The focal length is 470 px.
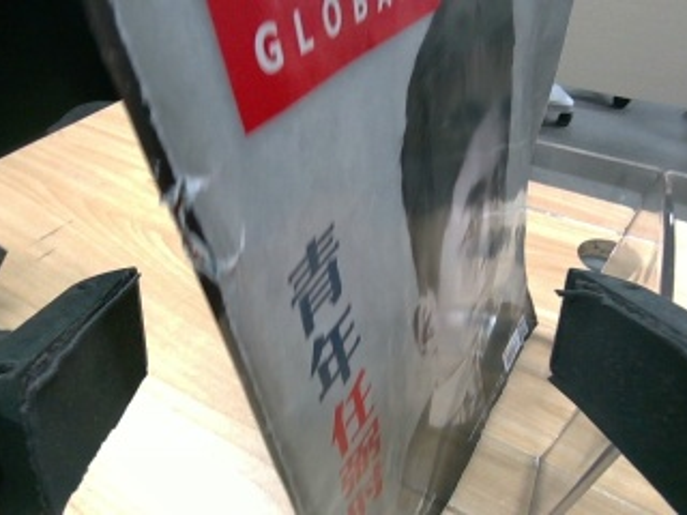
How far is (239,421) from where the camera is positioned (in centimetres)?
25.5

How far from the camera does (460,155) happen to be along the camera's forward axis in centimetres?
14.6

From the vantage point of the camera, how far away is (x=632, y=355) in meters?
0.076

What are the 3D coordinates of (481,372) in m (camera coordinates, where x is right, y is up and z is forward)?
(0.067, -0.056, 0.234)

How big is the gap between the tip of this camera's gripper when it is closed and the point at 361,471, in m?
0.051

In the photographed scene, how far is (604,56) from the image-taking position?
128.3 cm

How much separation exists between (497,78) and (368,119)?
93mm

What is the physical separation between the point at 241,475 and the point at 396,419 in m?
0.132

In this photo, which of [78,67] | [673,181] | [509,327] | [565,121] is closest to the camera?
[673,181]

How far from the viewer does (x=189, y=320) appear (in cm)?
30.4

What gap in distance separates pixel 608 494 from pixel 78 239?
1.271 ft

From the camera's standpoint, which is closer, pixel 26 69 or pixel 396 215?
pixel 396 215

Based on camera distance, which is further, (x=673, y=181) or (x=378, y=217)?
(x=673, y=181)

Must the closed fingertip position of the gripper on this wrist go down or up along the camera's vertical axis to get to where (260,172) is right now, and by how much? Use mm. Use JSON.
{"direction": "up", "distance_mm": 19}

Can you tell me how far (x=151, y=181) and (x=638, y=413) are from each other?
42.6 cm

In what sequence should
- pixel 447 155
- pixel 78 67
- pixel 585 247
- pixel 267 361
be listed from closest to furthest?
pixel 267 361 < pixel 447 155 < pixel 585 247 < pixel 78 67

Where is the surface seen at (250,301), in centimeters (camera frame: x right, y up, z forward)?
(-1.4, -0.7, 7.0)

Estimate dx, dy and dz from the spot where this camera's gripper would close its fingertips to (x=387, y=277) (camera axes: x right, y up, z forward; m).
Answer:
(0.010, 0.001, 0.002)

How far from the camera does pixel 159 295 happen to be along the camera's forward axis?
320 millimetres

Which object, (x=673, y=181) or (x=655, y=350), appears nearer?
(x=655, y=350)

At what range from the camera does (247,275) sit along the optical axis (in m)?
0.069

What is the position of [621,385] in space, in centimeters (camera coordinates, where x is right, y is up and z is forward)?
(4.5, -2.1, 7.9)

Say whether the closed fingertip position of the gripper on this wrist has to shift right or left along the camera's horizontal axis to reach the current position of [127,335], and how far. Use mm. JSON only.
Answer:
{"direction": "left", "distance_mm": 39}

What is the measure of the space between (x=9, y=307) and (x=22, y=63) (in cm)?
140.4

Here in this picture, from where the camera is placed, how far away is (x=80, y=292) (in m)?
0.076

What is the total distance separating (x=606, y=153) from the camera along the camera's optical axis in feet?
5.725
